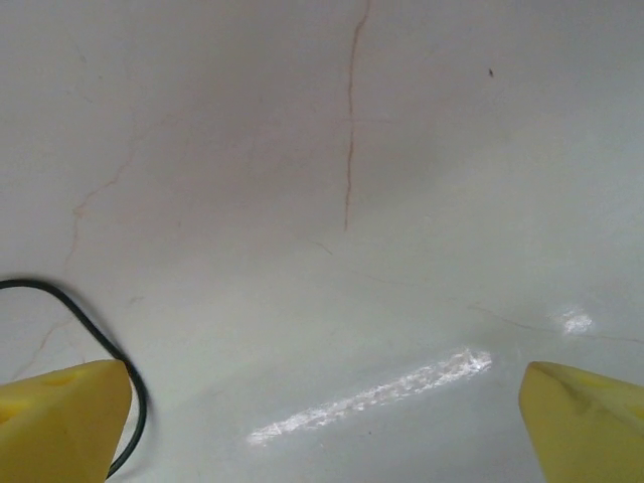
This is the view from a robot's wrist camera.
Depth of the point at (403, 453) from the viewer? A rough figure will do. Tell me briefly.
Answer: About 0.14 metres.
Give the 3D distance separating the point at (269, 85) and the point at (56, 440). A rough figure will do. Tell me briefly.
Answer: It's about 0.11 metres.
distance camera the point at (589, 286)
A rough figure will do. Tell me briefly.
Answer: Its depth is about 0.12 metres.
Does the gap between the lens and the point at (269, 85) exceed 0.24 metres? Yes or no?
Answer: No
